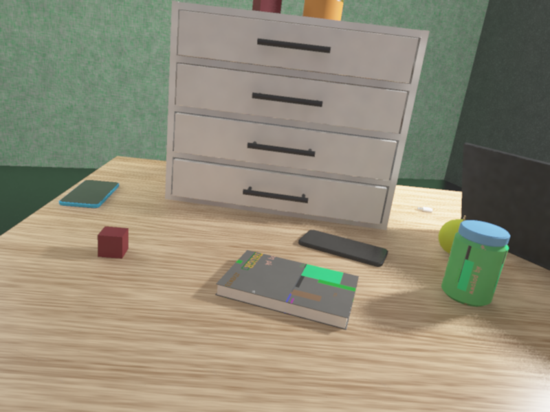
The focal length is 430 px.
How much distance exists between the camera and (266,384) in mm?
430

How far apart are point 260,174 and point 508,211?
0.480 metres

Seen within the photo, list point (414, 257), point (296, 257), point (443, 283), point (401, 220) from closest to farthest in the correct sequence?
point (443, 283) → point (296, 257) → point (414, 257) → point (401, 220)

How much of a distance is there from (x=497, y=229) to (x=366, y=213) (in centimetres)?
28.5

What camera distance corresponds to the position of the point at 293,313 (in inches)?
21.74

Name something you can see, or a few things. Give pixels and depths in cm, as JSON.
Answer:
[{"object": "book", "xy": [291, 288], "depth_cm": 58.2}, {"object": "jar", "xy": [475, 263], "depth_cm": 60.5}, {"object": "phone", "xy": [344, 248], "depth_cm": 75.7}]

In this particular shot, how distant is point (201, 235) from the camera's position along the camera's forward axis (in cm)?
75.6

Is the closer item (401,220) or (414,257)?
(414,257)

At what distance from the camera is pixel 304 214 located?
900 millimetres

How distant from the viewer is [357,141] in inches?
32.71

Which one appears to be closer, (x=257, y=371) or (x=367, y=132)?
(x=257, y=371)

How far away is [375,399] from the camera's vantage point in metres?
0.428

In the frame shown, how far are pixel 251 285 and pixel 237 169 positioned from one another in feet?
1.142

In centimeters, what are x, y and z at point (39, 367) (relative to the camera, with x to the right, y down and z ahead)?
(-22.8, 15.7, 41.6)

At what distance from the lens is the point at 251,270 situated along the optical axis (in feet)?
2.024

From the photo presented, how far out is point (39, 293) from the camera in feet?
1.750

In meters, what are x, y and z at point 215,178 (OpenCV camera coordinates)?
(-0.122, -0.056, 0.881)

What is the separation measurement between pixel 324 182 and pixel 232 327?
42.5 cm
